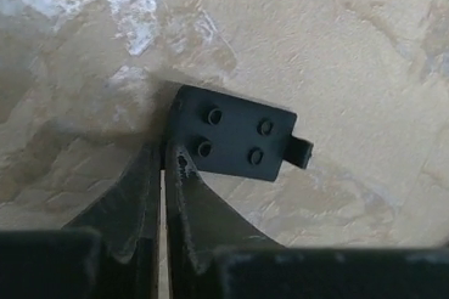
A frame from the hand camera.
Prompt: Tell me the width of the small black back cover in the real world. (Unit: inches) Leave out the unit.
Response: 1.0

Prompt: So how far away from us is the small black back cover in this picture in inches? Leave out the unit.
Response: 6.3

